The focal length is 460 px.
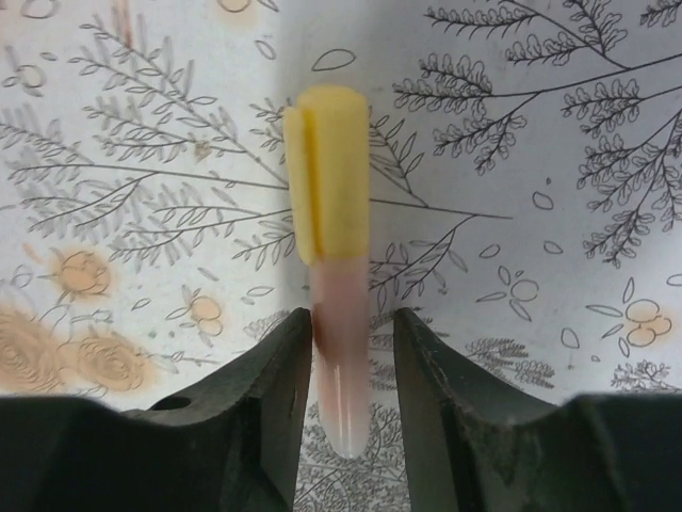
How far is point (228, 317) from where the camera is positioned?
0.533 feet

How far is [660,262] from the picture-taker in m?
0.132

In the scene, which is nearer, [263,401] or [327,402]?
[263,401]

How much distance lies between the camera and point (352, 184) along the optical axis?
12.3 cm

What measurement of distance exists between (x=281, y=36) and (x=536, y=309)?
0.110 meters

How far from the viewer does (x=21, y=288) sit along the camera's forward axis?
0.169 metres

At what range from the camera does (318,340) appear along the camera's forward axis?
5.96 inches

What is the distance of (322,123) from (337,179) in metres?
0.015

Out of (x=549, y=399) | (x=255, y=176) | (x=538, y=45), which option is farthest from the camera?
(x=549, y=399)

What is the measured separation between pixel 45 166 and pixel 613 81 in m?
0.165

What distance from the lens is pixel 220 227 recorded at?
14.7 cm

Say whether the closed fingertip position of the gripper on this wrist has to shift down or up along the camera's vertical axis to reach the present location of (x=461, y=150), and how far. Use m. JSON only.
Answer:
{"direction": "up", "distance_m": 0.049}

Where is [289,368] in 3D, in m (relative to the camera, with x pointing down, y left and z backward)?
(0.023, 0.011, -0.095)

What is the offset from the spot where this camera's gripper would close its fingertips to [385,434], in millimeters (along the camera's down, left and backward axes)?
(49, -14, -28)

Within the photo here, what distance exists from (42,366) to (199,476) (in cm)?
17.0

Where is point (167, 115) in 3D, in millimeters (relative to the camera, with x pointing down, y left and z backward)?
(-40, 49, -133)

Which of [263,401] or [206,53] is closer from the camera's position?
[263,401]

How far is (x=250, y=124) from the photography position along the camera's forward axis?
13.1 cm

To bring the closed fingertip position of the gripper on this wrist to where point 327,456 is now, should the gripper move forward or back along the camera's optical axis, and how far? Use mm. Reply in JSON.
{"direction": "forward", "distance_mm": 38}

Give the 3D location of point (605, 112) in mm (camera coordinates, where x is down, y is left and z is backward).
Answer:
(-37, -68, -116)

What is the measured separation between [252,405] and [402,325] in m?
0.057

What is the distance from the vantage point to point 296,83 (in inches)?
4.88

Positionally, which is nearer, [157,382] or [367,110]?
[367,110]

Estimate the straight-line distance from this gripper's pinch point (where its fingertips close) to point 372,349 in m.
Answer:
0.018

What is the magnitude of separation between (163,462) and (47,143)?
13.3 centimetres

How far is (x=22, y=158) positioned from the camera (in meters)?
0.145

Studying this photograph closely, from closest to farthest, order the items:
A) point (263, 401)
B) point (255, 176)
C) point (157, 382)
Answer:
1. point (263, 401)
2. point (255, 176)
3. point (157, 382)
